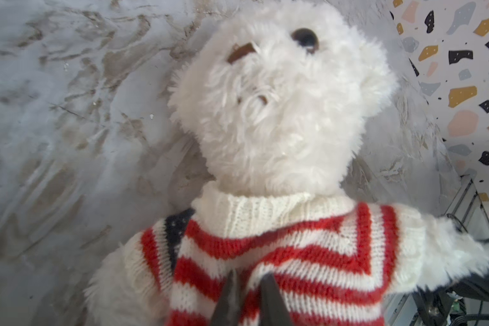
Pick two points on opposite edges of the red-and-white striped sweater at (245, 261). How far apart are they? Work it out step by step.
Actual size: about 14.7 cm
Edges: (126, 261), (421, 263)
Apparent size = sqrt((421 - 126)^2 + (263 - 261)^2) = 295 px
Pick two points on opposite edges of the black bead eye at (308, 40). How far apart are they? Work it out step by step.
Actual size: about 1.4 cm
Edges: (296, 29), (317, 48)
Apparent size = sqrt((317 - 296)^2 + (48 - 29)^2) = 28 px
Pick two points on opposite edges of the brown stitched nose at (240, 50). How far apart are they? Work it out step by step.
Actual size: about 1.2 cm
Edges: (228, 56), (252, 45)
Apparent size = sqrt((252 - 228)^2 + (56 - 45)^2) = 26 px
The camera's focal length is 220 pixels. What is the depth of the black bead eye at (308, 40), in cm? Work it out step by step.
Distance = focal length * actual size / apparent size = 220 * 1.4 / 28 = 11.0 cm
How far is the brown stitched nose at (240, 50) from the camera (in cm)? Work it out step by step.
Distance = focal length * actual size / apparent size = 220 * 1.2 / 26 = 10.2 cm
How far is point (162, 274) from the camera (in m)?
0.11
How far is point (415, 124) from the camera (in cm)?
43.2
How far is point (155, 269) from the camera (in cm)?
10.9
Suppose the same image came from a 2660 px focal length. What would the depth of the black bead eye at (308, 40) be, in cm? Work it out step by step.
Distance = focal length * actual size / apparent size = 2660 * 1.4 / 28 = 133.0 cm
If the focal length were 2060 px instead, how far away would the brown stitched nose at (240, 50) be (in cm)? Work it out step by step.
Distance = focal length * actual size / apparent size = 2060 * 1.2 / 26 = 95.1 cm
